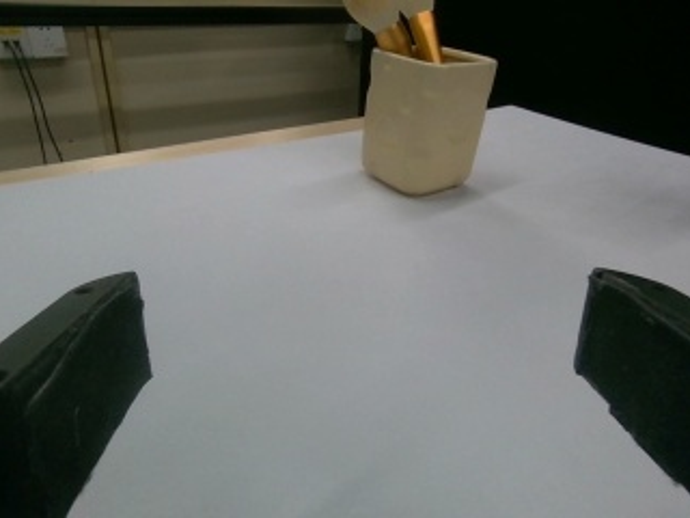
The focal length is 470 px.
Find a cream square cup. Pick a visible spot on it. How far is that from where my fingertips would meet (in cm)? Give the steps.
Where the fingertips would meet: at (355, 290), depth ≈ 11.4 cm
Cream square cup: at (428, 100), depth ≈ 35.4 cm
Forward = object depth - fingertip depth = 35.4 - 11.4 = 24.0 cm
Right of the fingertips ≈ 7.6 cm
Down from the fingertips ≈ -12.8 cm
Total distance = √(forward² + right² + down²) = √(24.0² + 7.6² + (-12.8)²) = 28.2 cm
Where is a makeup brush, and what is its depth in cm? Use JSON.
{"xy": [389, 33], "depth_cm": 37.1}
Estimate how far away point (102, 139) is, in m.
1.416
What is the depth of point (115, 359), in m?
0.078
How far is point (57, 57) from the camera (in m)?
1.242
